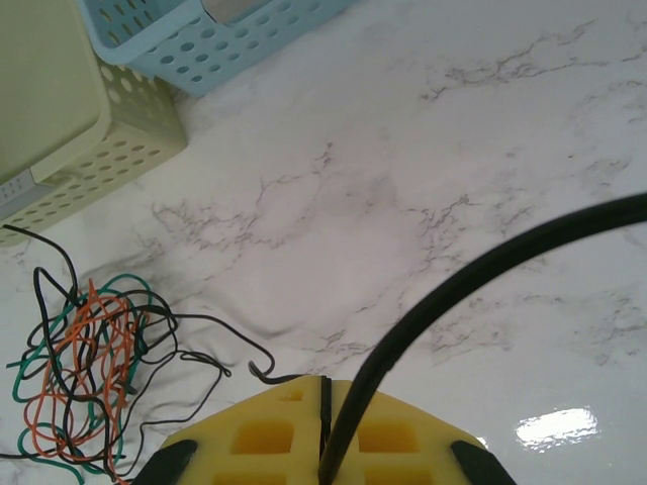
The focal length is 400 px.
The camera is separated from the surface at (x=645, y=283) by 21.2 cm.
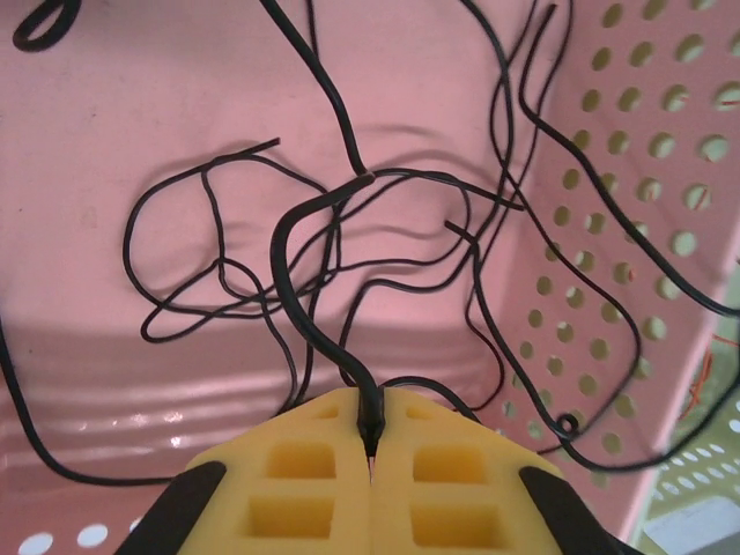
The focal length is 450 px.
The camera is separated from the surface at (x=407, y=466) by 6.6 cm.
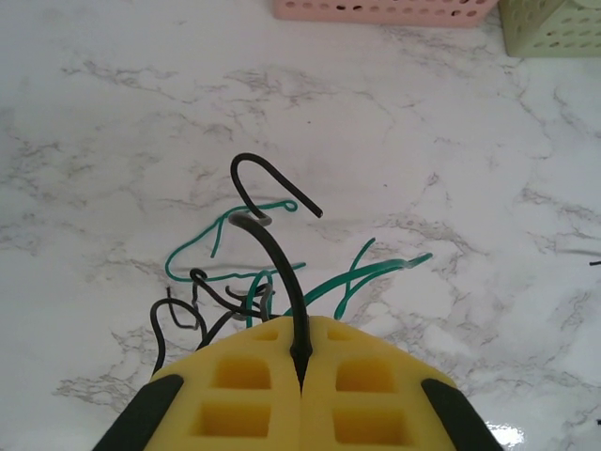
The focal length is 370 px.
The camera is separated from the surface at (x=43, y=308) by 27.9 cm.
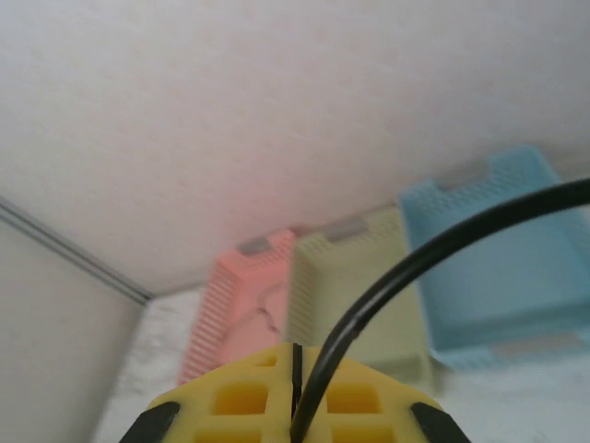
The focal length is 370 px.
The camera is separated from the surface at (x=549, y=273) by 48.3 cm.
